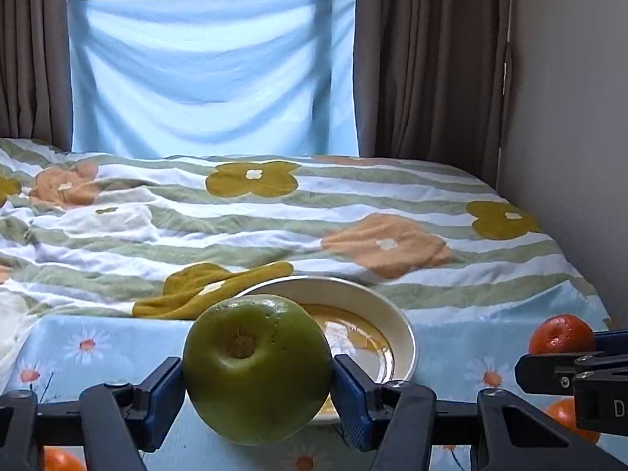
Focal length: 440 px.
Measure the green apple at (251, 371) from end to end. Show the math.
Physical span ≈ 4.7 cm
Edge pixels: (185, 383), (331, 357)
Span in the image = √((331 − 185)² + (383 − 357)²) = 148 px
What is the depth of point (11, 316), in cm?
77.3
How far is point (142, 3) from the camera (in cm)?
141.4
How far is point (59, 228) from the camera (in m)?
1.066
